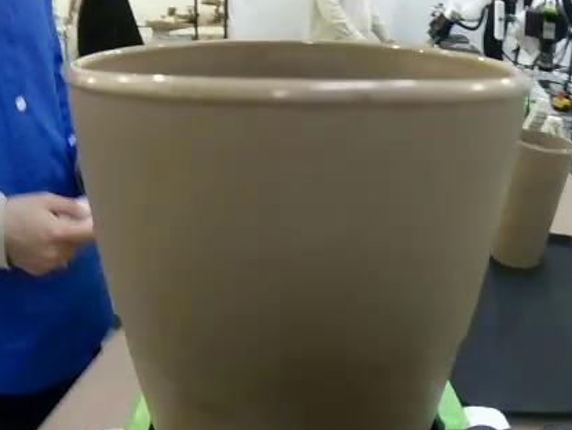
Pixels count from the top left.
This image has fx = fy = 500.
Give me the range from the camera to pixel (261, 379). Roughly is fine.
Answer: 0.07 m
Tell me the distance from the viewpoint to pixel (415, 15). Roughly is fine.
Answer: 2.96 m
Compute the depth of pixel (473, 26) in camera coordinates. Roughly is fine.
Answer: 2.23 m
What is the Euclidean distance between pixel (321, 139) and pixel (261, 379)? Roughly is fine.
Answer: 0.04 m
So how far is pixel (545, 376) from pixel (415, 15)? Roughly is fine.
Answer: 2.99 m
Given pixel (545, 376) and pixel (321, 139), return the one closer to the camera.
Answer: pixel (321, 139)
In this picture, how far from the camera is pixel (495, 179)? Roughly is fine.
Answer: 0.06 m
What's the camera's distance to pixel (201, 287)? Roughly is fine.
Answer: 0.06 m
